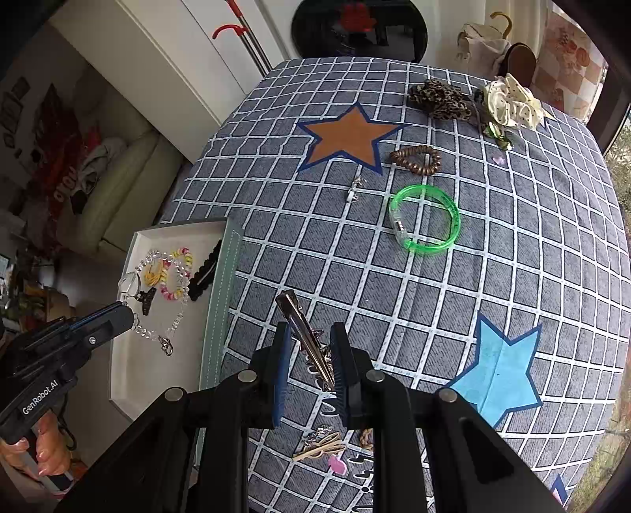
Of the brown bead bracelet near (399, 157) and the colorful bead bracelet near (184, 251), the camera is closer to the brown bead bracelet.
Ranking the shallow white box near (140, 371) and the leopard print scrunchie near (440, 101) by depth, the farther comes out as the shallow white box.
